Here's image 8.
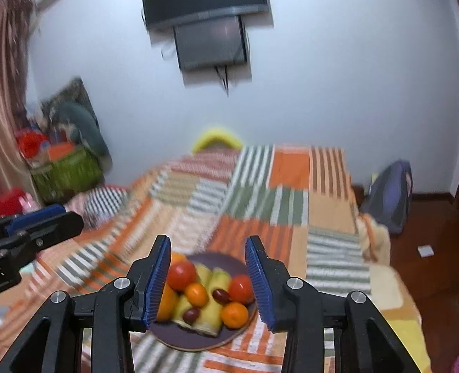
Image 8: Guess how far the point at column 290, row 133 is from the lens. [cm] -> 129.9 cm
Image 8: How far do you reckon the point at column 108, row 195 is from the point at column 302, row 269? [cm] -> 86.5 cm
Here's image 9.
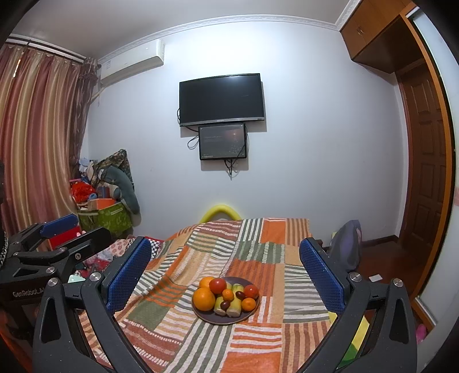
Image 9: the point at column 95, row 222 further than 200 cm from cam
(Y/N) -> N
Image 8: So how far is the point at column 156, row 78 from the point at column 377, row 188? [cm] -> 157.5 cm
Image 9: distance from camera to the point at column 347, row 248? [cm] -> 117.7 cm
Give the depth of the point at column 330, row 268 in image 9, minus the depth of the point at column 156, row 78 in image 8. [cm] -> -115.7 cm
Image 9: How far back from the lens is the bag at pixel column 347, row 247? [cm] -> 118.5 cm
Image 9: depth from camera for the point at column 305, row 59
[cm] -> 121.8 cm
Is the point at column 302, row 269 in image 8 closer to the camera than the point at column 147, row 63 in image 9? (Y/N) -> Y
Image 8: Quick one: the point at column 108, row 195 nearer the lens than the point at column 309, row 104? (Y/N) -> Y
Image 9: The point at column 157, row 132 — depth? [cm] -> 156.1 cm
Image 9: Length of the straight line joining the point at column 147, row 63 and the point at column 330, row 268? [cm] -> 207.4 cm
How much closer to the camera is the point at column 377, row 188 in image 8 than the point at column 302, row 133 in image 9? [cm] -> 19.3 cm
